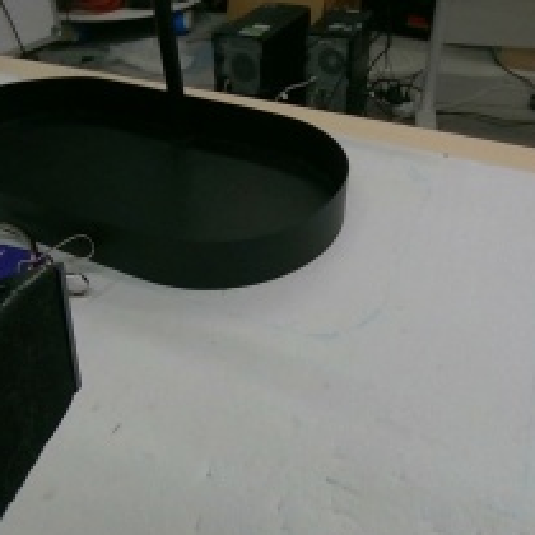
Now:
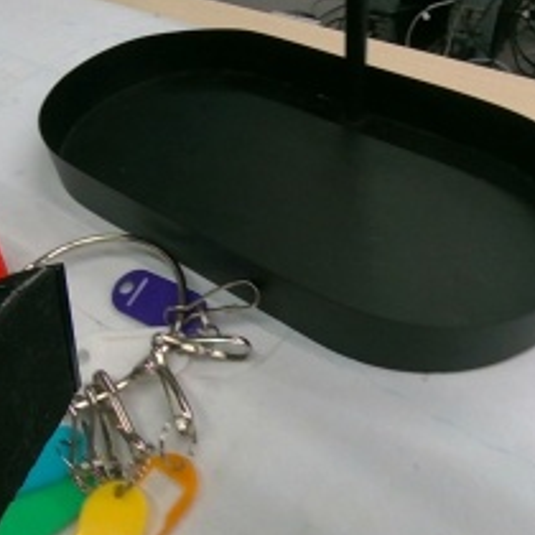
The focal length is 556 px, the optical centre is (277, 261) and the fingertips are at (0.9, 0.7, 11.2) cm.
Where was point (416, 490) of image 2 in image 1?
[212, 356]
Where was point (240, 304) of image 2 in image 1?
[80, 257]
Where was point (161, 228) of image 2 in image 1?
[20, 210]
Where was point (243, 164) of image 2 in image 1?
[90, 173]
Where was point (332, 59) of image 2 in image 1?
[157, 93]
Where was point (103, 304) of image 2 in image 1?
out of view
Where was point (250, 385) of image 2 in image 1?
[88, 310]
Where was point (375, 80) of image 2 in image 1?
[195, 107]
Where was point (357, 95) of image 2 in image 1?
[181, 120]
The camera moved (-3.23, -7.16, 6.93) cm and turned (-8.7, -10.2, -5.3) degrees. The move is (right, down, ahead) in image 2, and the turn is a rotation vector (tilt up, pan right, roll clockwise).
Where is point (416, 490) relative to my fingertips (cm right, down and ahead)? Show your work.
In image 1: (212, 356)
Lens distortion: small
Corrected for the turn = (212, 356) rotated by (8.7, 10.2, 5.3) degrees = (307, 269)
Disparity in y = 269 - 490 = -221 px
Pixels from centre = 269 - 261 = 8 px
Depth = (focal length * move down - pixels from centre * move ahead) / disparity = (556 * (-7.16) - 8 * 6.93) / (-221) = (-3980.96 - 55.44) / (-221) = -4036.4 / (-221) = 18.3 cm
Right of the camera = (x - centre x) * depth / focal length = (416 - 277) * 18.3 / 556 = 4.6 cm
Down from the camera = (y - centre y) * depth / focal length = (490 - 261) * 18.3 / 556 = 7.5 cm
Offset = (right, down, depth) - fingertips = (4.6, 7.5, 18.3) - (0.9, 0.7, 11.2) = (3.7, 6.8, 7.1) cm
Between the fingers? no
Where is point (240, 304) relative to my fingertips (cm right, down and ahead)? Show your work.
In image 1: (80, 257)
Lens distortion: small
Corrected for the turn = (80, 257) rotated by (8.7, 10.2, 5.3) degrees = (189, 161)
Disparity in y = 161 - 304 = -143 px
Pixels from centre = 161 - 261 = -100 px
Depth = (focal length * move down - pixels from centre * move ahead) / disparity = (556 * (-7.16) - (-100) * 6.93) / (-143) = (-3980.96 - (-693)) / (-143) = -3287.96 / (-143) = 23.0 cm
Right of the camera = (x - centre x) * depth / focal length = (240 - 277) * 23.0 / 556 = -1.5 cm
Down from the camera = (y - centre y) * depth / focal length = (304 - 261) * 23.0 / 556 = 1.8 cm
Offset = (right, down, depth) - fingertips = (-1.5, 1.8, 23.0) - (0.9, 0.7, 11.2) = (-2.4, 1.1, 11.8) cm
Between the fingers? no
